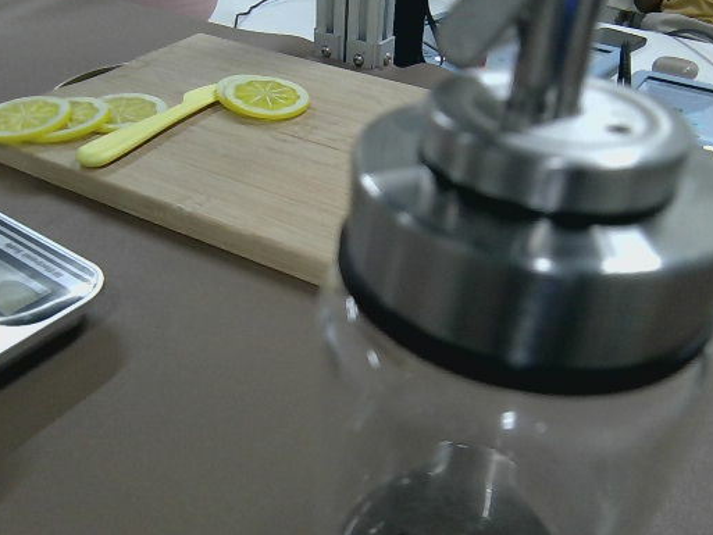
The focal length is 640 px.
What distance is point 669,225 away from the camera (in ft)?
0.339

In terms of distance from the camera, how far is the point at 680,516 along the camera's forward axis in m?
0.225

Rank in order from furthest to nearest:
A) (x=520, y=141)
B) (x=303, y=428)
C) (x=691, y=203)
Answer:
(x=303, y=428) > (x=691, y=203) > (x=520, y=141)

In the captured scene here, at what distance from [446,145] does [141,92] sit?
0.426 m

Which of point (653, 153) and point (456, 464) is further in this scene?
point (456, 464)

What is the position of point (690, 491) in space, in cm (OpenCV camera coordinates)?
(12.4, 8.3, 23.4)

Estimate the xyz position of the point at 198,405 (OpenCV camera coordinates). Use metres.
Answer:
(-0.064, 0.056, 0.258)

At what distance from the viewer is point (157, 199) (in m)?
0.354

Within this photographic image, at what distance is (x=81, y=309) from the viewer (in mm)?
274

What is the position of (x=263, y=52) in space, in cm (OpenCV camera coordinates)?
(-7.8, -18.1, 54.9)

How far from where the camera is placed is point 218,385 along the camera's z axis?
0.267m

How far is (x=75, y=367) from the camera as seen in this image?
27.2 centimetres

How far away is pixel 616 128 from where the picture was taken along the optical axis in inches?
3.65

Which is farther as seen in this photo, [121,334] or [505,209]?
[121,334]

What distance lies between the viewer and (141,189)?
36.0 centimetres

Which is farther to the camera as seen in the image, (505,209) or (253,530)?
(253,530)

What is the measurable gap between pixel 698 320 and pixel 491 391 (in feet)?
0.204

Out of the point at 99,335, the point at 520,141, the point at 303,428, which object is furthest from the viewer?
the point at 99,335

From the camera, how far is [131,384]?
10.45 inches

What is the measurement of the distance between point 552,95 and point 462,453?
0.082 meters

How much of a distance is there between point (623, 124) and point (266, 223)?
0.851 ft

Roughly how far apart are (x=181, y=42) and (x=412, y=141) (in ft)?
1.685
